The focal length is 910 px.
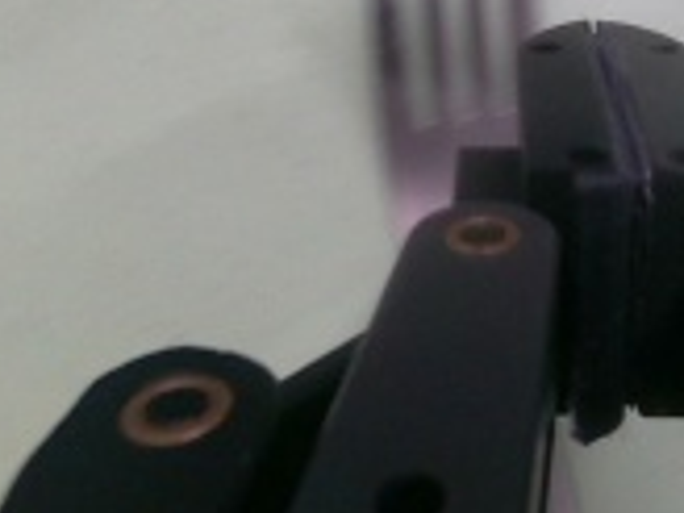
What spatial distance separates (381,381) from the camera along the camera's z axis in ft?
0.211

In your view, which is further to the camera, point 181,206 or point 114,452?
point 181,206

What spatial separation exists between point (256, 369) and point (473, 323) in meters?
0.017

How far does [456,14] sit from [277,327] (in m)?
0.050

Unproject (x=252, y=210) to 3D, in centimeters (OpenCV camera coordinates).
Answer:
(-1.1, -0.6, 12.4)

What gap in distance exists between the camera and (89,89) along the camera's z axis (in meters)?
0.125

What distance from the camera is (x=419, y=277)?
0.246 ft

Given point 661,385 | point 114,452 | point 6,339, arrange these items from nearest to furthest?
point 114,452
point 661,385
point 6,339

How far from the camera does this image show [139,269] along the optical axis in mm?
123

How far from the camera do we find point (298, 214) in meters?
0.124

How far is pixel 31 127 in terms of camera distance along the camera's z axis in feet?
0.409

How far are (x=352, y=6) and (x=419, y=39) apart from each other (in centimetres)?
1.0

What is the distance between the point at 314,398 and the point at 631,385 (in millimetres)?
34

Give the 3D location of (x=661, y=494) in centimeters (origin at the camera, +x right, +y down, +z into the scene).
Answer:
(4.4, 3.3, 12.1)

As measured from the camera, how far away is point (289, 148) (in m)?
0.125

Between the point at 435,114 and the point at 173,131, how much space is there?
3.5cm

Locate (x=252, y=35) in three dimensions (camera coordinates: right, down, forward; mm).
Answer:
(-12, -30, 126)

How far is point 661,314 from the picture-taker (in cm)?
8.3

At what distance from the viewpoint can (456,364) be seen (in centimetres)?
6.5

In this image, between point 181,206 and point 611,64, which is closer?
point 611,64

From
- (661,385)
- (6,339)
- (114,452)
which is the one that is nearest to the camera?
(114,452)

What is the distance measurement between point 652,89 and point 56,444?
64 mm

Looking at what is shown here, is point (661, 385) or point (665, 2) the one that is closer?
point (661, 385)
